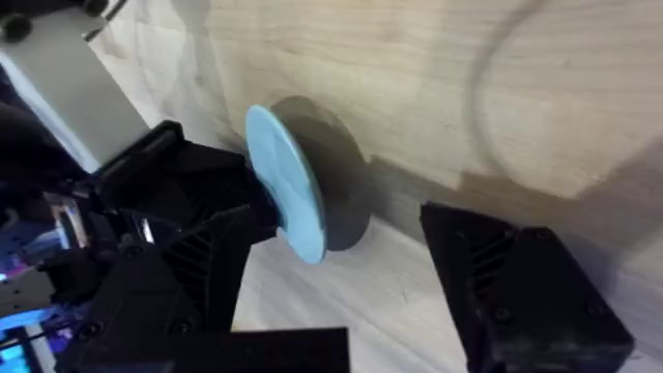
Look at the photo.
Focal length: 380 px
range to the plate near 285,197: 11 inches.
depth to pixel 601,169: 6 inches.
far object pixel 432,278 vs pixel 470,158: Pixel 432,278.
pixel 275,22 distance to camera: 10 inches.
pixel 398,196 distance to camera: 9 inches.
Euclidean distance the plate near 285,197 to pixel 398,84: 5 inches.
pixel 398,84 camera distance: 8 inches.
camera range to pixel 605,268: 6 inches.
